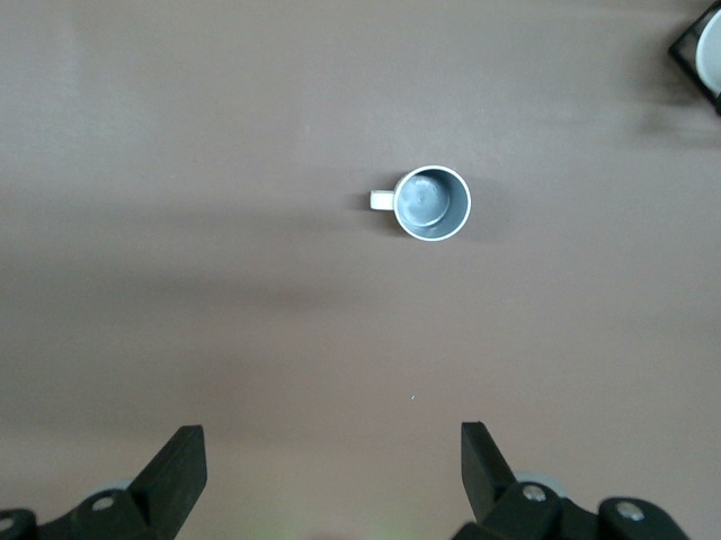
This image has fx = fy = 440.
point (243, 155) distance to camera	55.5 centimeters
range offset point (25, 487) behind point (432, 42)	15.3 centimeters
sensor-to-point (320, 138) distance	55.0 centimeters
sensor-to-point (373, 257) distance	58.3 centimeters
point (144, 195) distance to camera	56.7 centimeters
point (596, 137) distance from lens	54.3 centimeters
